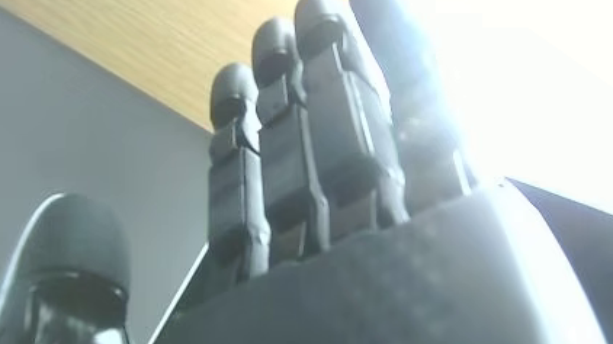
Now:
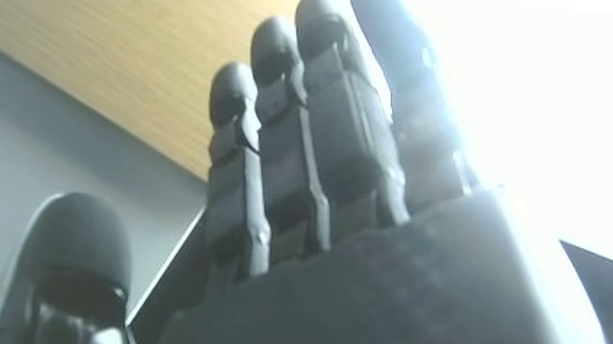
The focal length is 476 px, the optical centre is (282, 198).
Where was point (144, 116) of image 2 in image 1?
[171, 80]
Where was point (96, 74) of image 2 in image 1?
[115, 33]
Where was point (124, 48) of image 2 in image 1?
[145, 2]
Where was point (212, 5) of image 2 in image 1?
out of view
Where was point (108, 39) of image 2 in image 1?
out of view
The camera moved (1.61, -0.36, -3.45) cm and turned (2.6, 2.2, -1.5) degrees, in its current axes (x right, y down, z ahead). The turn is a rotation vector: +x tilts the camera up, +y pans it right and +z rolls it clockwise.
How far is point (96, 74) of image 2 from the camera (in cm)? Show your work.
In image 1: (115, 33)
Lens distortion: small
Without the rotation = (115, 33) rotated by (-2.6, -2.2, 1.5) degrees = (101, 50)
Disparity in y = 50 − 74 = -24 px
Pixels from centre = 50 − 198 = -148 px
Depth = (focal length × move down − pixels from centre × move ahead) ÷ disparity = (476 × (-0.36) − (-148) × (-3.45)) ÷ (-24) = (-171.36 − 510.6) ÷ (-24) = -681.96 ÷ (-24) = 28.4 cm
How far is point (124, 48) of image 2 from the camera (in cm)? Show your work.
In image 1: (145, 2)
Lens distortion: small
Without the rotation = (145, 2) rotated by (-2.6, -2.2, 1.5) degrees = (132, 21)
Disparity in y = 21 − 48 = -27 px
Pixels from centre = 21 − 198 = -177 px
Depth = (focal length × move down − pixels from centre × move ahead) ÷ disparity = (476 × (-0.36) − (-177) × (-3.45)) ÷ (-27) = (-171.36 − 610.65) ÷ (-27) = -782.01 ÷ (-27) = 29.0 cm
